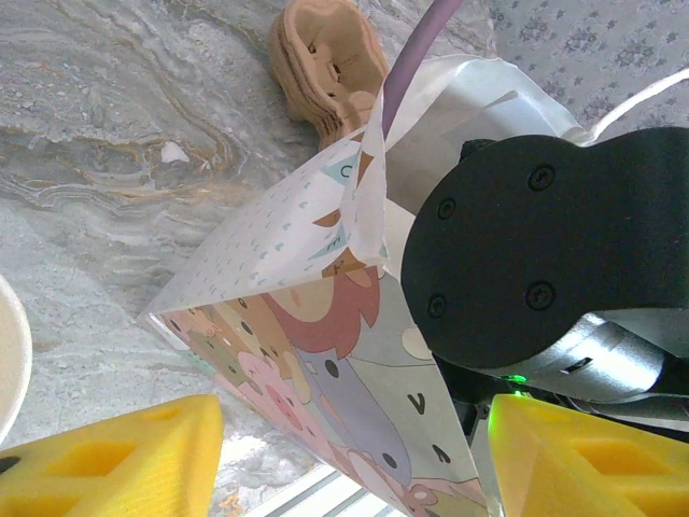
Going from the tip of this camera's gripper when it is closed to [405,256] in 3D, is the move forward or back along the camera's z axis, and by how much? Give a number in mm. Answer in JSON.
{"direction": "forward", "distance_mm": 23}

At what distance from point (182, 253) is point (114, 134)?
0.335 feet

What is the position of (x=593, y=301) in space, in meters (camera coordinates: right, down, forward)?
(0.043, 0.007, 0.074)

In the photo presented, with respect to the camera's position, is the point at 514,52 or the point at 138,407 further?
the point at 514,52

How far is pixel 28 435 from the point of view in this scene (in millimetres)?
257

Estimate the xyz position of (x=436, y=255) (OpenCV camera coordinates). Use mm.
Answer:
(22, -1, 107)

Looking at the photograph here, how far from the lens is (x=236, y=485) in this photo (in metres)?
0.329

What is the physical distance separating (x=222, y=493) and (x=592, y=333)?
0.328 m

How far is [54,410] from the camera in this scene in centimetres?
26.7

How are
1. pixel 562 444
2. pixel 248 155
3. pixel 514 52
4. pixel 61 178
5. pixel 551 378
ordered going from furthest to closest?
pixel 514 52
pixel 248 155
pixel 61 178
pixel 551 378
pixel 562 444

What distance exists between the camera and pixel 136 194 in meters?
0.318

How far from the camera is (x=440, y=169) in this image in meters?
0.173

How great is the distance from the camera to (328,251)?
0.136 metres

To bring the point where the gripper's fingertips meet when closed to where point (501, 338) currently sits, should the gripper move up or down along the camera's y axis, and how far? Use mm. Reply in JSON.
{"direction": "up", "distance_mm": 19}

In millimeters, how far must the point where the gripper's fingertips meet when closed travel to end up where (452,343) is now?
27

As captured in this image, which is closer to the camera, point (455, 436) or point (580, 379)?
point (580, 379)

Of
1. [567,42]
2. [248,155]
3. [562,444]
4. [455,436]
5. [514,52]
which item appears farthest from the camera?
[514,52]

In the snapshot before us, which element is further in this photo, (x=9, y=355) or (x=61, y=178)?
(x=61, y=178)

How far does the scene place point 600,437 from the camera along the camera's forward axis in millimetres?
69

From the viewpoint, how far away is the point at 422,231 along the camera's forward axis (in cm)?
11.4

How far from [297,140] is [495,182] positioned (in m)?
0.345

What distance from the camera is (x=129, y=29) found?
334 millimetres

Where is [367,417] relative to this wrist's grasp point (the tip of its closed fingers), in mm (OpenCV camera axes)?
(5, 22, 60)

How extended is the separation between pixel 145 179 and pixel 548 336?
0.323m

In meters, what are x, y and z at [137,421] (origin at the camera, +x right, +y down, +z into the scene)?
(-0.038, 0.029, 0.076)

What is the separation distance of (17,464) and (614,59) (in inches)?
32.51

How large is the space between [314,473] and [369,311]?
0.311 m
